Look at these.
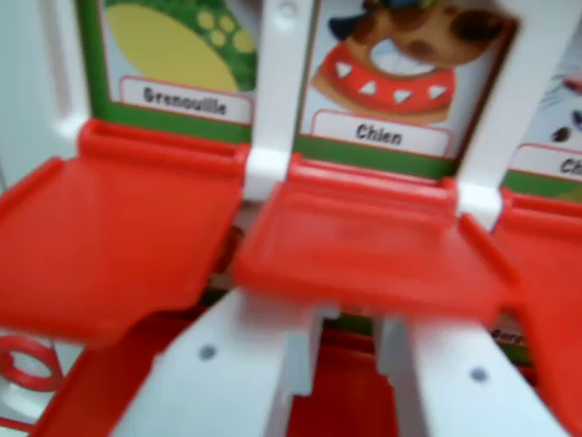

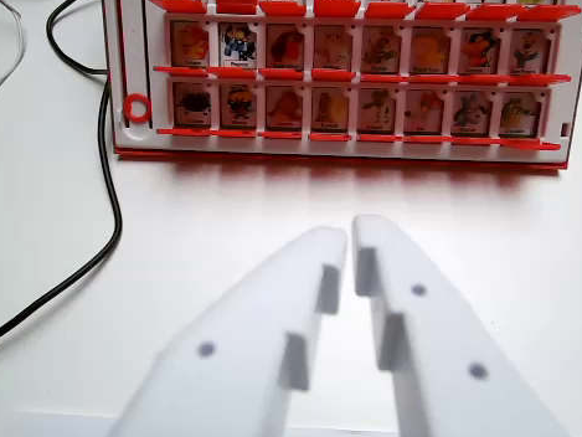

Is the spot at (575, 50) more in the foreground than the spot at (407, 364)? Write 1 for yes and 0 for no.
0
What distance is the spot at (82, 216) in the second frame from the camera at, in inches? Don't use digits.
Eleven inches
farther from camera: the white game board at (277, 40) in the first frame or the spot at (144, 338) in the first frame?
The spot at (144, 338) in the first frame
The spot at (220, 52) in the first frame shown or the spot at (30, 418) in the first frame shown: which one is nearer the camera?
The spot at (220, 52) in the first frame shown
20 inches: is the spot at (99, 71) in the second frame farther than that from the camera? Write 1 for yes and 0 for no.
0
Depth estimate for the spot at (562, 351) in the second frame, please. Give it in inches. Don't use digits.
Nine inches
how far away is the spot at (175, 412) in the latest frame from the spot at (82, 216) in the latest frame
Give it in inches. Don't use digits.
Ten inches
